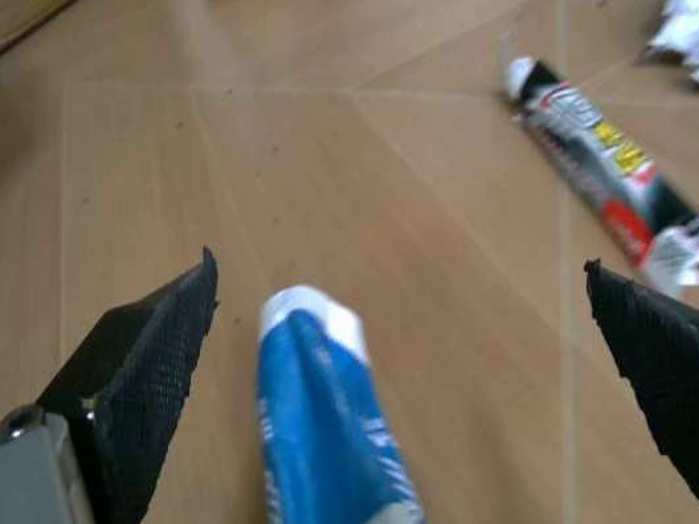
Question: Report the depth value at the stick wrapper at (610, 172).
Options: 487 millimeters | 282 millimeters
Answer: 282 millimeters

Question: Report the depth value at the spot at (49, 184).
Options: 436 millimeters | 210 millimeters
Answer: 436 millimeters

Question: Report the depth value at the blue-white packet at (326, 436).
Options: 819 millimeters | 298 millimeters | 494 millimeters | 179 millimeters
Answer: 179 millimeters

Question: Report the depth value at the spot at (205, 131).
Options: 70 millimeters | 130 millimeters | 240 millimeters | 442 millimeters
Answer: 442 millimeters

